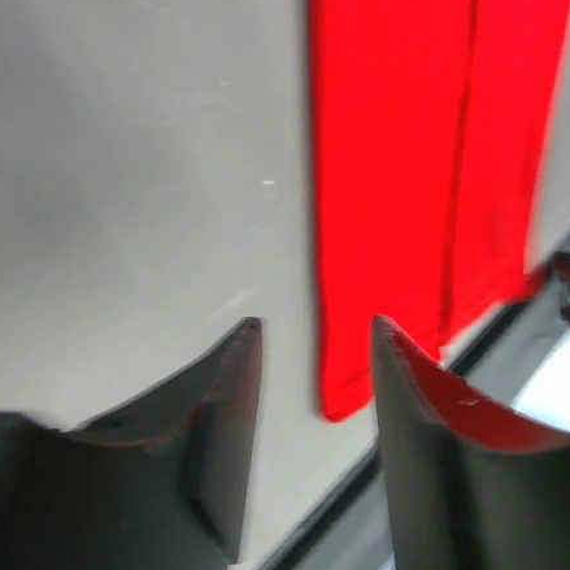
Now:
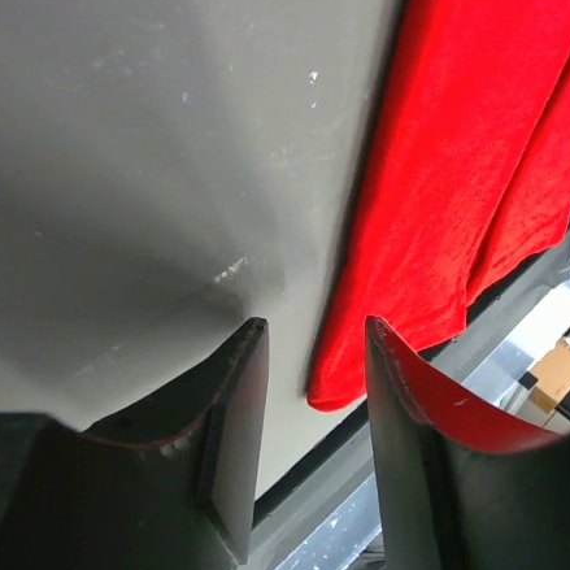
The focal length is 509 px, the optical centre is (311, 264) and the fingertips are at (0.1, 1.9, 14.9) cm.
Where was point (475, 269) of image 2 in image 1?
[444, 312]
